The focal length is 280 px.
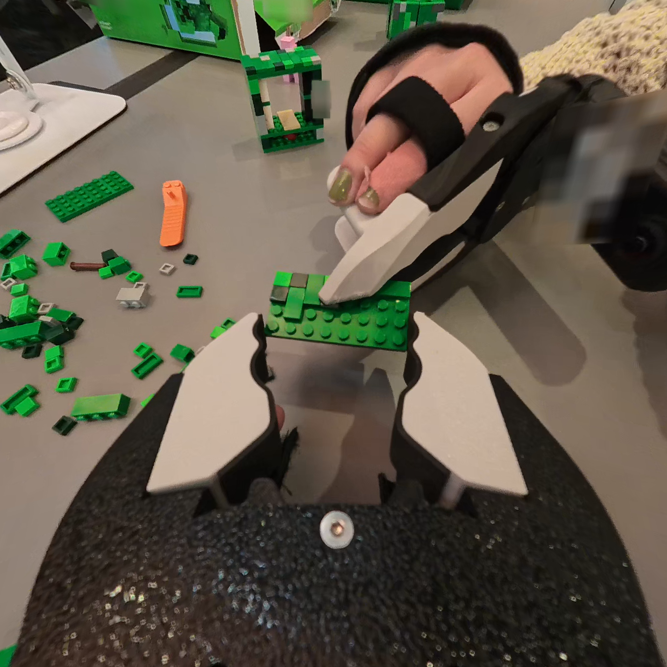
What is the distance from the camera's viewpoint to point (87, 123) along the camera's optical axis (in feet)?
1.018

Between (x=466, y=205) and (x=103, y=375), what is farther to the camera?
(x=103, y=375)

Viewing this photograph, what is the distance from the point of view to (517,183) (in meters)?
0.138

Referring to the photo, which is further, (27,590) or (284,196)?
(284,196)

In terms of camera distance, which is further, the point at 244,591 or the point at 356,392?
the point at 356,392

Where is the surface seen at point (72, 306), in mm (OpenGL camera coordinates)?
(-179, 18, -194)

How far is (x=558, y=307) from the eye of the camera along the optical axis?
0.190 metres

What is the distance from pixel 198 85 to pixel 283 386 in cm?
42.7

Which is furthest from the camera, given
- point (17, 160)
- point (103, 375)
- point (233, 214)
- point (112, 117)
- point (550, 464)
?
point (112, 117)

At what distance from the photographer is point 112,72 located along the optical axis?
0.387 m

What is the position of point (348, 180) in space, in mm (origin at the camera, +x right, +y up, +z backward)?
(7, 67, -123)

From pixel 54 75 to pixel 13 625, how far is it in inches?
23.35

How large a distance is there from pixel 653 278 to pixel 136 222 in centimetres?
33.3

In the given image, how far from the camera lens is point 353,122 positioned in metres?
0.166

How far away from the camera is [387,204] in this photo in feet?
0.402

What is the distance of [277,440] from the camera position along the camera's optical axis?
7.6 centimetres

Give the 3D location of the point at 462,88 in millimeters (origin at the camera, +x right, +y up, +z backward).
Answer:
(60, 114, -131)

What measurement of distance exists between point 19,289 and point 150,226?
96 mm

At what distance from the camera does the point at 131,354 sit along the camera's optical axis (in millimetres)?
176

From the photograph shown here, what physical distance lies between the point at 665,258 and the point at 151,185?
0.355 metres

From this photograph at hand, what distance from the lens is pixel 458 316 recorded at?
7.39 inches

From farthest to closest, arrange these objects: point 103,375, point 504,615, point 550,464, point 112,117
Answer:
point 112,117 → point 103,375 → point 550,464 → point 504,615

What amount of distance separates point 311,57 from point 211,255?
0.625ft
